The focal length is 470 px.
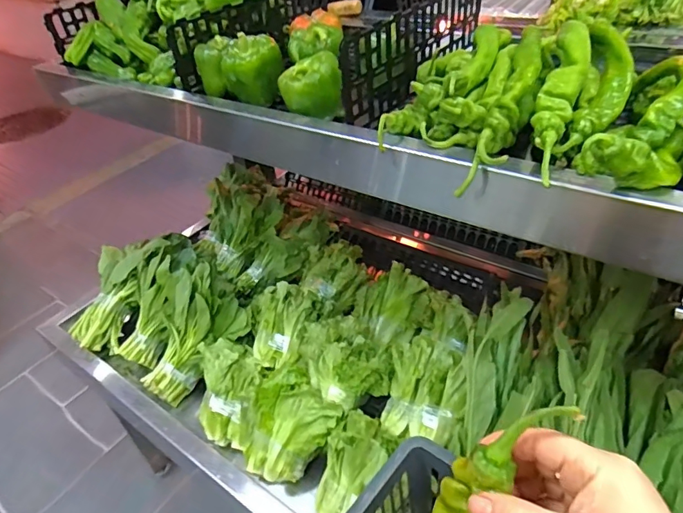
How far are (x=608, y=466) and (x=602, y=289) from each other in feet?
2.174

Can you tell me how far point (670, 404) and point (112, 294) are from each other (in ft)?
3.375

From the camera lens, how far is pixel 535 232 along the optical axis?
1113 mm

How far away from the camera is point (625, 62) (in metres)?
0.462

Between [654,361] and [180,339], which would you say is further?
[180,339]

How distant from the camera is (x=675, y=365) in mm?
736

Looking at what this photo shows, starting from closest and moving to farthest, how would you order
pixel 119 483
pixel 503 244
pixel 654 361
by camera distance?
pixel 654 361 → pixel 503 244 → pixel 119 483

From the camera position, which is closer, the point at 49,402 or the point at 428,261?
the point at 428,261

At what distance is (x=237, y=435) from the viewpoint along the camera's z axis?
0.800 meters

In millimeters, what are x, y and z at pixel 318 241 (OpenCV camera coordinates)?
(-54, -34, 1100)

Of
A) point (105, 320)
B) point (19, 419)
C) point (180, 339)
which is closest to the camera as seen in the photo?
point (180, 339)

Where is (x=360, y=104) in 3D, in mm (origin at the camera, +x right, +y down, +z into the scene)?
(23, -180, 557)

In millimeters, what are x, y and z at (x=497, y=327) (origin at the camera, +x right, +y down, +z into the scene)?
(222, 101, 667)

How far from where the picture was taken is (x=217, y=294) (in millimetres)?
878

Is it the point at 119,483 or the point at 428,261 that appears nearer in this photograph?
the point at 428,261

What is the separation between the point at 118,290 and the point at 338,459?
642mm

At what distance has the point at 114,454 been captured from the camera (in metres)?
1.594

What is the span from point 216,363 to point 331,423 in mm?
238

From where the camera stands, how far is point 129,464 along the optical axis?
61.28 inches

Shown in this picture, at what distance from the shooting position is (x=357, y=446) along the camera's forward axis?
63.4 cm

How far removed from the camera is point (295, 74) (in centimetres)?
56.0

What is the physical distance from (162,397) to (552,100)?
0.816 metres

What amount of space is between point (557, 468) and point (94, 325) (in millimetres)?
997
